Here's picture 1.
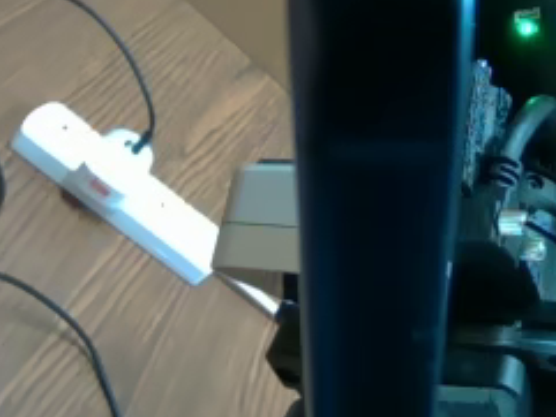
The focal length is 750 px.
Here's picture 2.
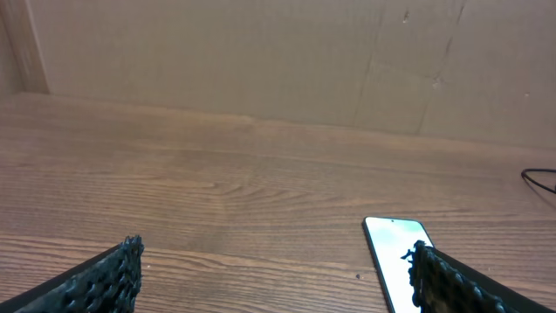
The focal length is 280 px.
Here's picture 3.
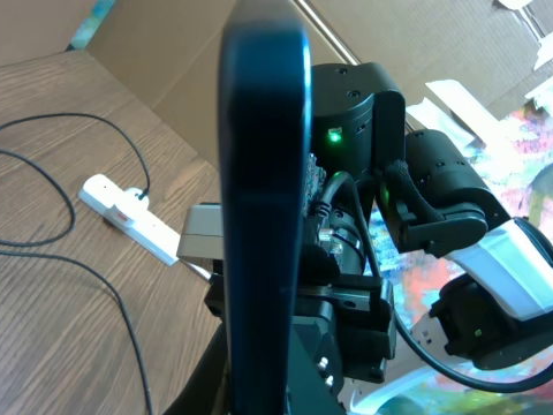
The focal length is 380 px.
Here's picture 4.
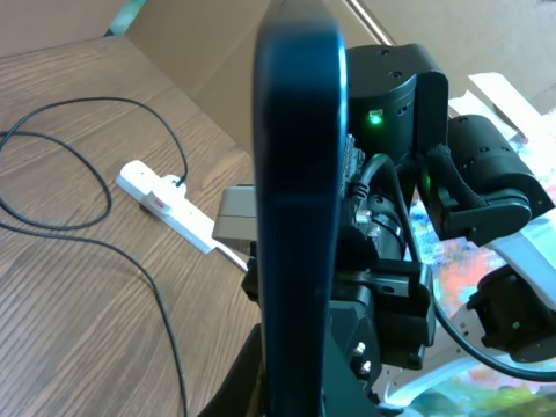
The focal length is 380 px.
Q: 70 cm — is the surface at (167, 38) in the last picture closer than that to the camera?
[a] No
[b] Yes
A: a
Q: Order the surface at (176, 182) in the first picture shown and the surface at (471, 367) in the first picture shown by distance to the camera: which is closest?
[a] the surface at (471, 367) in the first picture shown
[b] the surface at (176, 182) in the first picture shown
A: a
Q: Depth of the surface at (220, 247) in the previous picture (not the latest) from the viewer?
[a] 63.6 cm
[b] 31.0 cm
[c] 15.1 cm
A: c
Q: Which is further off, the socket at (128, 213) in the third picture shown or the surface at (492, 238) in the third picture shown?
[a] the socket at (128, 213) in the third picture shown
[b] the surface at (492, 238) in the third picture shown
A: a
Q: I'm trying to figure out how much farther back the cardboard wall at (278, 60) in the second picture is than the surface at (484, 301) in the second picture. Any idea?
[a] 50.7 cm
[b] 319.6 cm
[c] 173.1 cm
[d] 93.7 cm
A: a
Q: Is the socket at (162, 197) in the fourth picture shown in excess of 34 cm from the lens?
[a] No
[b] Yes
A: b
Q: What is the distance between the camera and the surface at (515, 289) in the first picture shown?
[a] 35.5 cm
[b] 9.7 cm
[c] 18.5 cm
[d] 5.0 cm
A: c
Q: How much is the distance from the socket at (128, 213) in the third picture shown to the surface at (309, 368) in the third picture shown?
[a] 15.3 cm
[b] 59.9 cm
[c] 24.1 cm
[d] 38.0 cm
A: b
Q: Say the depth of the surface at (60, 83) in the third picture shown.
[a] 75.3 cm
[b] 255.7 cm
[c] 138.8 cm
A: a
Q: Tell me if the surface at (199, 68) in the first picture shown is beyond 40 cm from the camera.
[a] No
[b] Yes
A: b
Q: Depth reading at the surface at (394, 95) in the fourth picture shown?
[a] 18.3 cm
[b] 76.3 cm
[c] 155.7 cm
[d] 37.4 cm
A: a
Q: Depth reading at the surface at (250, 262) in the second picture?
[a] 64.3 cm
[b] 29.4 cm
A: b
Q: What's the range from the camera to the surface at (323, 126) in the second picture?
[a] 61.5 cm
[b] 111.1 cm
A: a
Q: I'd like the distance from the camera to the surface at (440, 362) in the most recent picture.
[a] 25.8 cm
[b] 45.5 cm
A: b
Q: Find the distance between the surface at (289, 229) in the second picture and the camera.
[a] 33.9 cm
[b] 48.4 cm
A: a
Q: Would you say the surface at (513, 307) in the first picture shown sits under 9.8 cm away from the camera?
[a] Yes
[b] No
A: b
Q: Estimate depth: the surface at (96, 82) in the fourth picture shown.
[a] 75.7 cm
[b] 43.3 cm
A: a
